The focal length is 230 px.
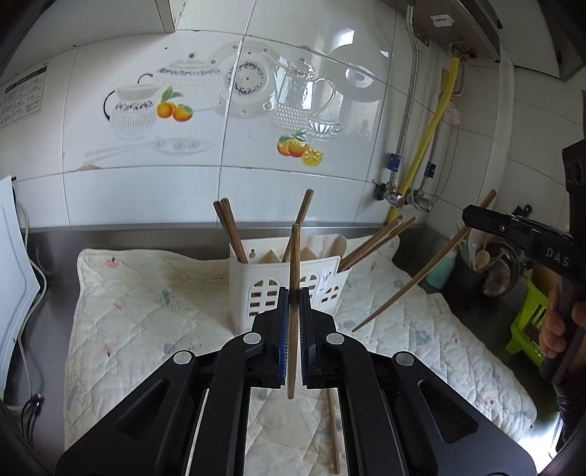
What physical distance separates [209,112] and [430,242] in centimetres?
71.7

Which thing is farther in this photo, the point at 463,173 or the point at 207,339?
the point at 463,173

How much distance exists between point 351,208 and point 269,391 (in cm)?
43.1

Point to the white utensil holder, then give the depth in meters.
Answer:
[269,272], 0.279 meters

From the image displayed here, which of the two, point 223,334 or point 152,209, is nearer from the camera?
point 223,334

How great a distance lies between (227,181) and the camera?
0.39 metres

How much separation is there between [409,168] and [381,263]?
272 mm

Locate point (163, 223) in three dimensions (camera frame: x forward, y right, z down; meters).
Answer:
(0.369, -0.246, -0.025)

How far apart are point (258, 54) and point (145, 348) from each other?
506mm

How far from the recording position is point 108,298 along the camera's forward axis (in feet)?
0.97

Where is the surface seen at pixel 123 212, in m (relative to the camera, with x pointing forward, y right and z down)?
(0.327, -0.316, -0.046)

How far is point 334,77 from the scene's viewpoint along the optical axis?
36.1 centimetres

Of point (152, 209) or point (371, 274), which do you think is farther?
point (371, 274)

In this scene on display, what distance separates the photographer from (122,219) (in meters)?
0.33

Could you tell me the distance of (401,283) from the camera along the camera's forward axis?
538 millimetres

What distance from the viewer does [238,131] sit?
35.3cm

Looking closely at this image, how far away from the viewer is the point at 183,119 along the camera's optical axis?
0.30 metres

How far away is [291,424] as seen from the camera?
205 millimetres
